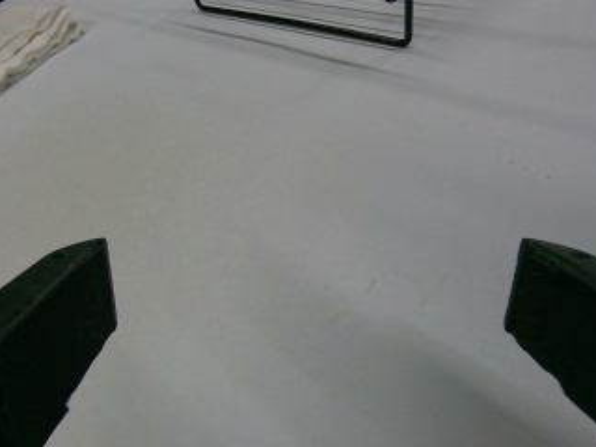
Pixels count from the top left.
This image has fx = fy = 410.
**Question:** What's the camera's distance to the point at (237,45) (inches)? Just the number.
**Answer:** 11.3

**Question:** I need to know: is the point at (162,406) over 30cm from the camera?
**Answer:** nope

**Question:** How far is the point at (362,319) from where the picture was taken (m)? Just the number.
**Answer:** 0.143

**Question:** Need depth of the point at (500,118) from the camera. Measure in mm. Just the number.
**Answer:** 192

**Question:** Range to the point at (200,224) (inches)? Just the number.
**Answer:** 7.3

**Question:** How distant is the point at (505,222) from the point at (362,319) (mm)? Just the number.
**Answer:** 66

